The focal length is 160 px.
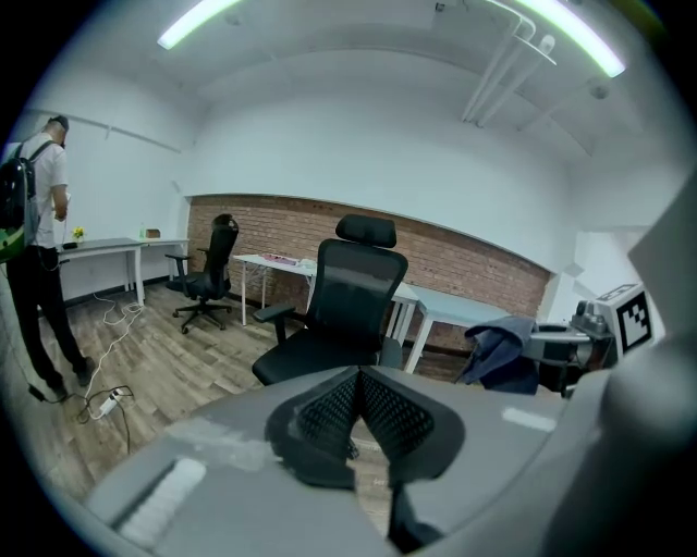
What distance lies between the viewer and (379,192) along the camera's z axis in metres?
1.46

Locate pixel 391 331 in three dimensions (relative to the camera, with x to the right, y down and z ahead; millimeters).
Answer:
(384, 522, 1783)

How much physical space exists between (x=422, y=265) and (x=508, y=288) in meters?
1.20

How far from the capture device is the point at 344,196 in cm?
150.3

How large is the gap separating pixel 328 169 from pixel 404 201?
2.757 ft

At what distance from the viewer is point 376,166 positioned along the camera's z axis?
4.591 ft

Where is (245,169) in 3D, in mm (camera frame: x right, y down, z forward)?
(-1357, -1413, 1520)

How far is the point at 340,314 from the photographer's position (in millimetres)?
903

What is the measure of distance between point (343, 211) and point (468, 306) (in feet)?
5.07

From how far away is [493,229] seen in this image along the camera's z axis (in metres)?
1.37

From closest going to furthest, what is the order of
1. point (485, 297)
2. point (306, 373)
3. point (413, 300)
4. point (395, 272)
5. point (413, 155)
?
point (306, 373), point (395, 272), point (413, 300), point (413, 155), point (485, 297)

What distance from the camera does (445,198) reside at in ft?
4.54

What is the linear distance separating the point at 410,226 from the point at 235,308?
228.4cm

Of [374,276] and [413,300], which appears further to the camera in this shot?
[413,300]

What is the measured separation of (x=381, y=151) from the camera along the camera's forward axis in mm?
1355

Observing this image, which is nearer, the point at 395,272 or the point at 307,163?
the point at 395,272

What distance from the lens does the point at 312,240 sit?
1.74 metres

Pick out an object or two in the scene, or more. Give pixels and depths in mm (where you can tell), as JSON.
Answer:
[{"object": "chair", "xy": [339, 316], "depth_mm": 905}, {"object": "person", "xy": [39, 251]}]
